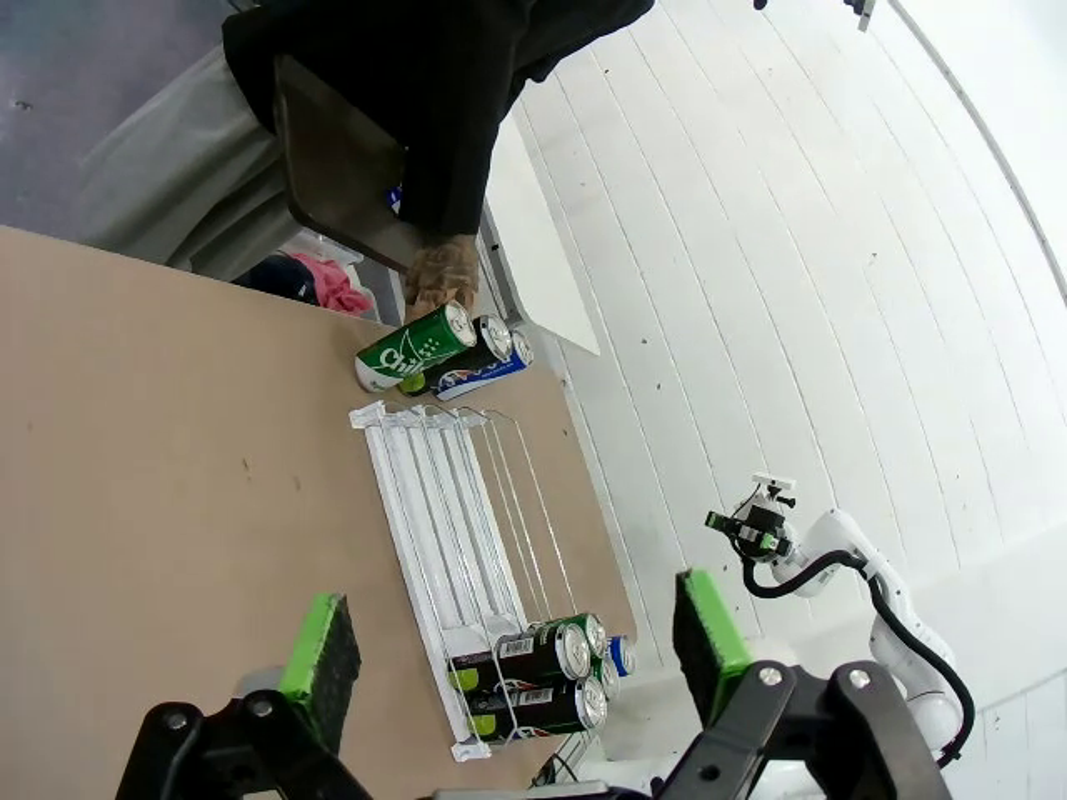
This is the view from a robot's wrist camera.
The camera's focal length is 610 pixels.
Could a parallel gripper set to 0.065 metres close around the can at column 442, row 334? Return a boolean.
true
From the camera's point of view, which is nearer: the can at column 442, row 334 or the rack? Tell me briefly.
The can is closer to the camera.
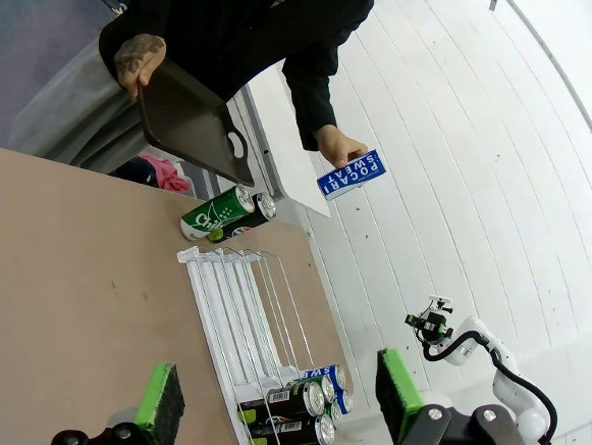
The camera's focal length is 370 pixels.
From the camera's point of view, which is nearer: the can at column 234, row 203 or the rack? Tell me briefly.
The can is closer to the camera.
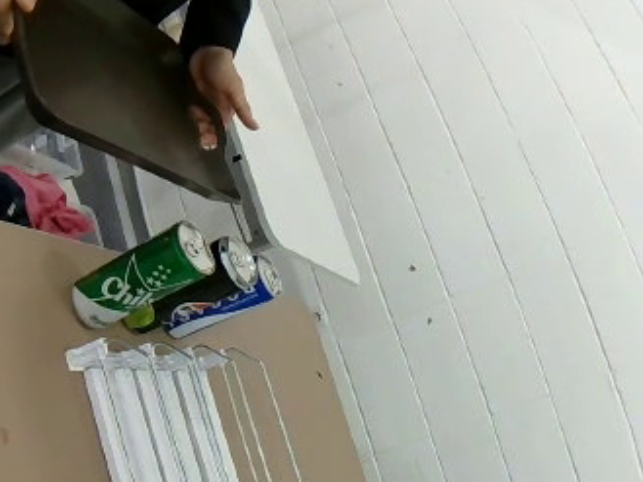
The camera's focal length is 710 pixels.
From the camera's point of view, which is nearer: the rack or the can at column 176, row 258? Tell me briefly.
The can is closer to the camera.
